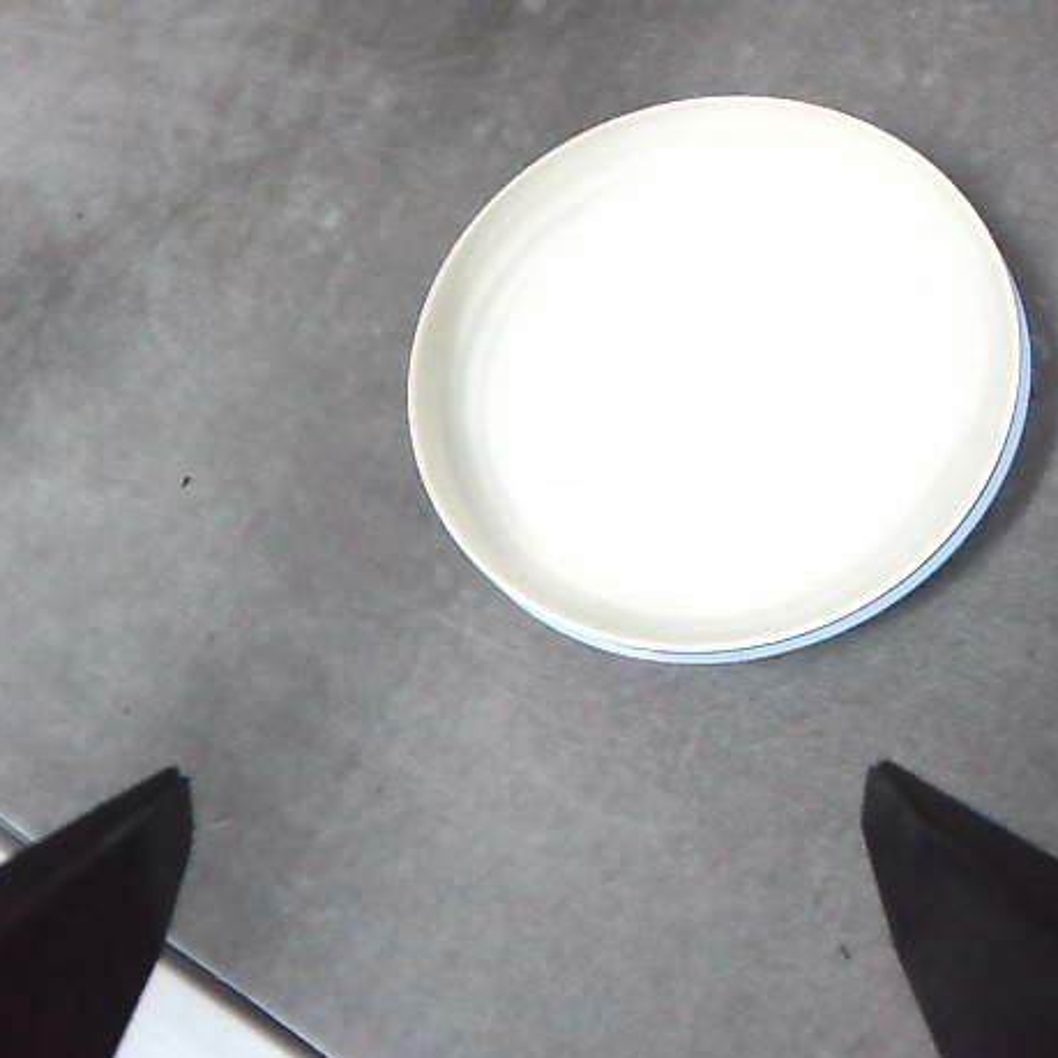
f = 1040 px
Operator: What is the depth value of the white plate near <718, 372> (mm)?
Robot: 377 millimetres
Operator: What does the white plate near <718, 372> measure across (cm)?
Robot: 20.4 centimetres
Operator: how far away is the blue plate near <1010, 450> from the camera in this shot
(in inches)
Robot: 12.5 inches
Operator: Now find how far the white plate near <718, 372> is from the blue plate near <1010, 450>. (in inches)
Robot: 4.1 inches
